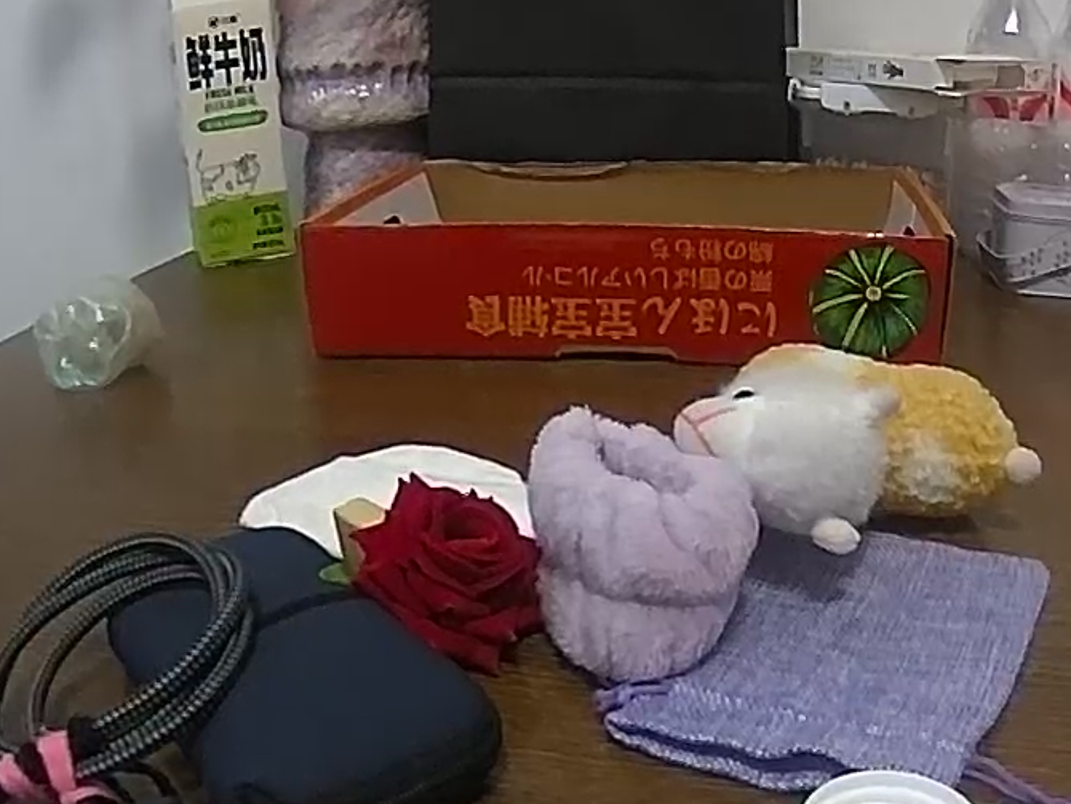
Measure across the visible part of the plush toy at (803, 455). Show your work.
Real span ≈ 6.3 cm
Edge pixels: (673, 427), (882, 473)
Apparent span = √((882 − 673)² + (473 − 427)²) = 214 px
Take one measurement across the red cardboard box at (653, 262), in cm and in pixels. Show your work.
Real span ≈ 32.3 cm
Edge pixels: (304, 260), (951, 264)
Apparent span = √((951 − 304)² + (264 − 260)²) = 647 px
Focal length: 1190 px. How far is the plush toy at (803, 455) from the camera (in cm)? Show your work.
Depth = focal length × real span ÷ apparent span = 1190 × 6.3 ÷ 214 = 35.0 cm
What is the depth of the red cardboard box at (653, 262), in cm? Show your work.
Depth = focal length × real span ÷ apparent span = 1190 × 32.3 ÷ 647 = 59.4 cm
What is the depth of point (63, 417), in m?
0.553
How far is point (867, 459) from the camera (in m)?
0.341
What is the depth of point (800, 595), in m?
0.367
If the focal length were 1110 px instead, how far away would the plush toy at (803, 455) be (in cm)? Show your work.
Depth = focal length × real span ÷ apparent span = 1110 × 6.3 ÷ 214 = 32.7 cm
